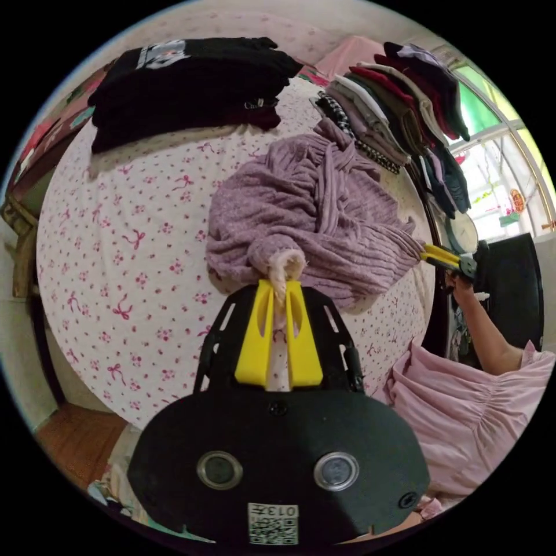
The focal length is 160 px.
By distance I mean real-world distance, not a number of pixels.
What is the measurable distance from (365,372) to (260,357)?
32.1 cm

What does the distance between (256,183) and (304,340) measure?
0.220m

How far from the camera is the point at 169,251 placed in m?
0.176

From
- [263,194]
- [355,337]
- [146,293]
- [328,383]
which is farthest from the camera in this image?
[355,337]

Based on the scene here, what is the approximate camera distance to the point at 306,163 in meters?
0.229

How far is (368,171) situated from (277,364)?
474 mm

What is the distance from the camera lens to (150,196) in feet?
0.547

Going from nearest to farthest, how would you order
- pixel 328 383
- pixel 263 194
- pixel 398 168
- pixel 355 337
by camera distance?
pixel 328 383
pixel 263 194
pixel 355 337
pixel 398 168

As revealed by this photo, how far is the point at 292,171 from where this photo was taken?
0.231 metres

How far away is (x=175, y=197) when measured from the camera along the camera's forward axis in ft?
0.596

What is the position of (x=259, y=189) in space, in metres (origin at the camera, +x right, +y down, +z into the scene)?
(-0.030, -0.132, 0.209)

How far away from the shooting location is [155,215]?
0.556 feet

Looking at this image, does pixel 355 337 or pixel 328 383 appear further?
pixel 355 337

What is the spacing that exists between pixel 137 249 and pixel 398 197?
0.716 metres

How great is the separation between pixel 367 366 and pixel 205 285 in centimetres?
33.6

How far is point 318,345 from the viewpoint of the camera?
2.93 inches

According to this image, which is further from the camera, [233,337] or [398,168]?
[398,168]

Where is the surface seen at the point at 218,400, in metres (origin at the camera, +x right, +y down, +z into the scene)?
(-0.022, 0.042, 0.047)

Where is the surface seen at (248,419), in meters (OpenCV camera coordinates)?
(-0.011, 0.045, 0.042)

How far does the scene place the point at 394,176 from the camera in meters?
0.466

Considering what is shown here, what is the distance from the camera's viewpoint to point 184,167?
18.8cm

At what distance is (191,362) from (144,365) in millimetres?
66

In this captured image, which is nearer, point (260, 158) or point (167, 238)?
point (167, 238)
